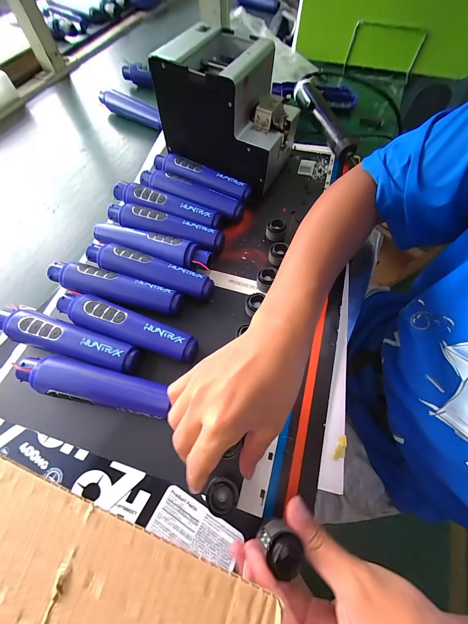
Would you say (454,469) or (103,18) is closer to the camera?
(454,469)

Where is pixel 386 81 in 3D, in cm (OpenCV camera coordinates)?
(35.0, -52.8, 57.0)

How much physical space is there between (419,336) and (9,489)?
0.425m

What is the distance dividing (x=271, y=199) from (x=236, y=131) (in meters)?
0.107

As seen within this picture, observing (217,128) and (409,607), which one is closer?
(409,607)

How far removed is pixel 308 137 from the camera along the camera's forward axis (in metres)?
0.478

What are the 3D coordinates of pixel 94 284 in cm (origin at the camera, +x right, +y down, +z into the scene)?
(-17.5, -3.4, 31.2)

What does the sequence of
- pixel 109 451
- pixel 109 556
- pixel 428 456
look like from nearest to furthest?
pixel 109 556, pixel 109 451, pixel 428 456

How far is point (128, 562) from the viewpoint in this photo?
0.149 meters

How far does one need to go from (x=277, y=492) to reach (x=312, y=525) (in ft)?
0.201

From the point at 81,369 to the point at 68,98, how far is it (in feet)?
2.434

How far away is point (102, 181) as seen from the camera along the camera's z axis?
463 mm

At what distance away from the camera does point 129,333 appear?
11.03 inches

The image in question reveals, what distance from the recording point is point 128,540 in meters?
0.151

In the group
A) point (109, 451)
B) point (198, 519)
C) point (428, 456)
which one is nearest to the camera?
point (198, 519)

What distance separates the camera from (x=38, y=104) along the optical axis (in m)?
0.582

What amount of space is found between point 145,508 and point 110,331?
18.0 centimetres

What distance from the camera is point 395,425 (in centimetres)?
33.1

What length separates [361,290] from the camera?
1.151 ft

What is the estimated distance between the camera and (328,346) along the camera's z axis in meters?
0.300

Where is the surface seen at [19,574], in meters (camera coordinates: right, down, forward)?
(-0.132, 0.162, 0.154)

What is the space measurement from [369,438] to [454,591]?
846mm

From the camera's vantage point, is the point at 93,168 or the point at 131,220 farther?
the point at 93,168
